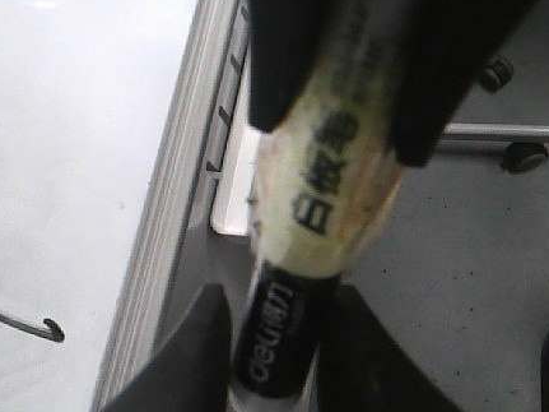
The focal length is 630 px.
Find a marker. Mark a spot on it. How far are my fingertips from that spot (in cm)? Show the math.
Where the fingertips would meet: at (277, 330), depth ≈ 11.6 cm
Marker: at (327, 176), depth ≈ 9.1 cm
Forward = object depth - fingertip depth = 9.1 - 11.6 = -2.5 cm
Right of the fingertips ≈ 0.7 cm
Down from the fingertips ≈ -2.9 cm
Straight-line distance = √(forward² + right² + down²) = √((-2.5)² + 0.7² + (-2.9)²) = 3.9 cm
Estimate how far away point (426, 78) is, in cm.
8.1
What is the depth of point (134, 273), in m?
0.250
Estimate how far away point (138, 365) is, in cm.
24.3
